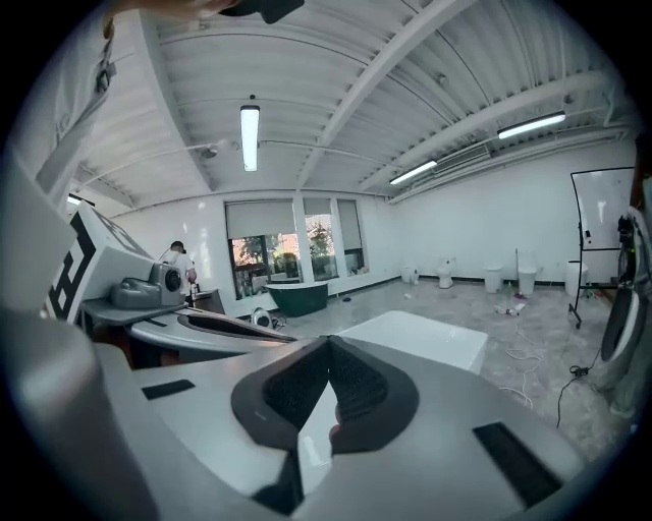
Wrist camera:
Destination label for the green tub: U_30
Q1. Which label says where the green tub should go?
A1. The green tub should go to U_30.

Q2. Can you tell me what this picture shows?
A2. A wide-angle view over a grey gripper shows a bright white room with a dark green tub by the windows, several white toilets along the wall, a whiteboard on a stand and cables on the floor.

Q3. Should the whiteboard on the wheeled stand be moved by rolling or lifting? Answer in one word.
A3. Rolling

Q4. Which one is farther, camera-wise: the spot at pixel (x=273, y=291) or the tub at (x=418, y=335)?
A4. The spot at pixel (x=273, y=291) lies farther out.

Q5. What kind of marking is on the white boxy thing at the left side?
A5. A blocky black-and-white pattern

